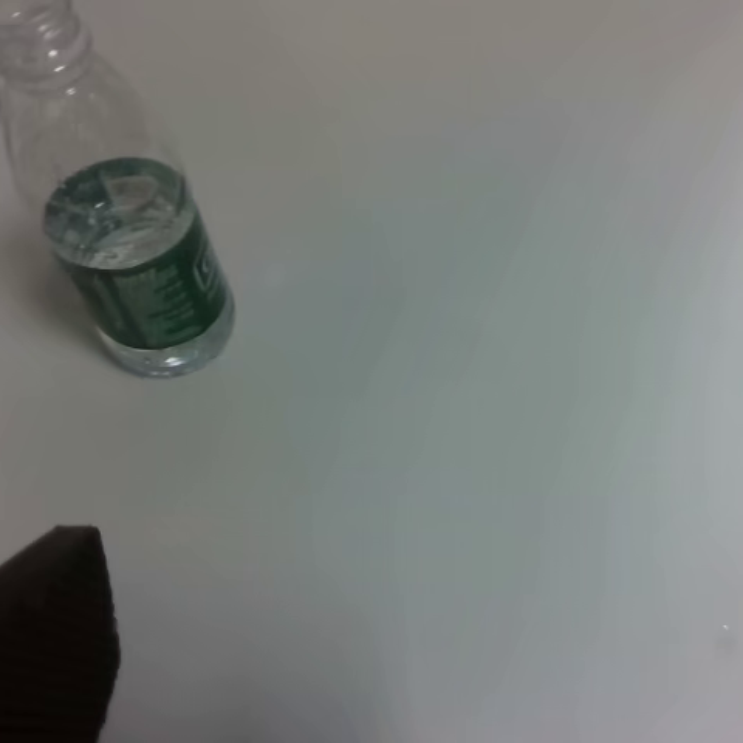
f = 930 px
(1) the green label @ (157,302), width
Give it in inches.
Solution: 2.0 in
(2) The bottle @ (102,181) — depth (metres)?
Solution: 0.330 m
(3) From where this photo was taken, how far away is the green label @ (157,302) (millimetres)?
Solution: 363 mm
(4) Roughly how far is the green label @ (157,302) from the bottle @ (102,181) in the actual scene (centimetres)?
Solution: 5.2 cm
